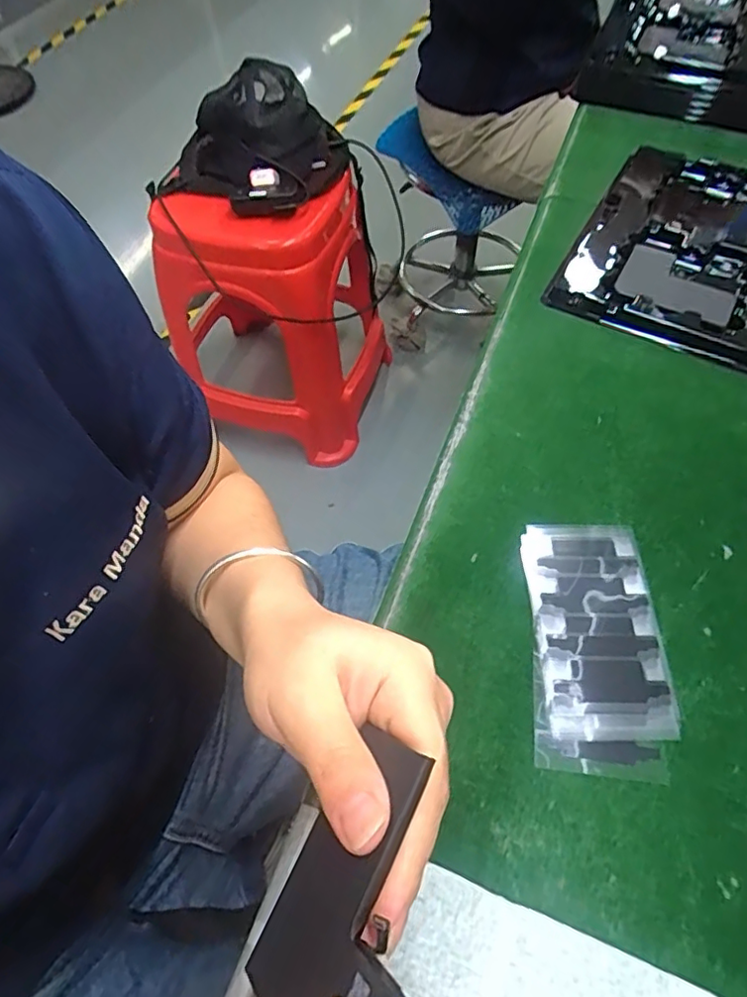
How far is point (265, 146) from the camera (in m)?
0.85
